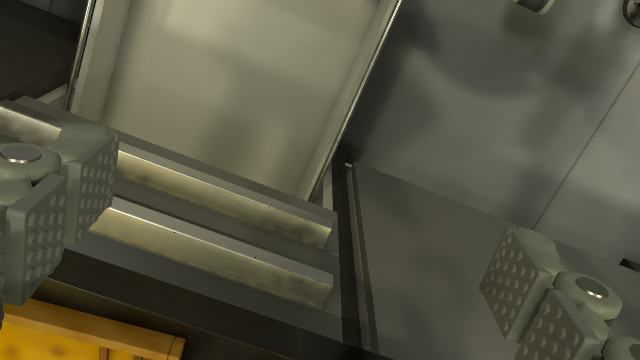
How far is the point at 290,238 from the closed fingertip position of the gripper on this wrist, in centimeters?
58.3

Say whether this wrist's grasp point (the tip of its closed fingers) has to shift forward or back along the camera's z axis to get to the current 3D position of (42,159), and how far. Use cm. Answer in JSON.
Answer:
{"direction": "back", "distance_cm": 3.2}

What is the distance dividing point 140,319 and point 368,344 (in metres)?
0.305

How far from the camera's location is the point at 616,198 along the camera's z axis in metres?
1.303

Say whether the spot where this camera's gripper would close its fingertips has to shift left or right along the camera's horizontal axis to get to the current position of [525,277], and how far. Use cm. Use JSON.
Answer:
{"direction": "right", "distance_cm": 5.5}

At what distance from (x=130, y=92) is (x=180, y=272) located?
0.563 meters

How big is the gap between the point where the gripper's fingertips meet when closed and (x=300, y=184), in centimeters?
94.2

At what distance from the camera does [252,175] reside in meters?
1.086

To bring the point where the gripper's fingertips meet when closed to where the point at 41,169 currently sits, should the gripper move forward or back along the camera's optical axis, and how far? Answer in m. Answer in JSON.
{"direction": "back", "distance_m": 0.035}

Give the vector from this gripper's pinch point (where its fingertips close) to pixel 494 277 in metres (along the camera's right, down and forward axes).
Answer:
(0.052, 0.016, 0.005)

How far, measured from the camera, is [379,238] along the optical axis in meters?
0.833

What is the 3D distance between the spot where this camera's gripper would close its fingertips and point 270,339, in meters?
0.297

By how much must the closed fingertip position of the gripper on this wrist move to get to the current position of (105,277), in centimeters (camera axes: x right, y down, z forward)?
(-15.9, 6.2, 26.0)

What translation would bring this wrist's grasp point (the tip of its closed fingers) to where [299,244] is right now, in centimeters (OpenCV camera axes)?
(-2.5, 7.4, 57.1)

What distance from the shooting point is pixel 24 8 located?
3.605 feet

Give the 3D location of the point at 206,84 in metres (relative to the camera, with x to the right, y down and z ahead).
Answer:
(-0.212, -0.178, 1.014)

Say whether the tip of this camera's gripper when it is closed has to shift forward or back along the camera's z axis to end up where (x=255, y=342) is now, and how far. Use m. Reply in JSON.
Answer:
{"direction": "forward", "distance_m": 0.263}

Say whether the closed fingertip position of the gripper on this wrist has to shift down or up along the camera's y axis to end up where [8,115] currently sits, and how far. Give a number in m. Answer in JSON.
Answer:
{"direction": "up", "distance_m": 0.090}

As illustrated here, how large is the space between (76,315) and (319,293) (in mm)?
276

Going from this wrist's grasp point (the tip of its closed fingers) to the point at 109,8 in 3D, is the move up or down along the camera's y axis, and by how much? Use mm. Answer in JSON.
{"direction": "up", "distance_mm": 285}
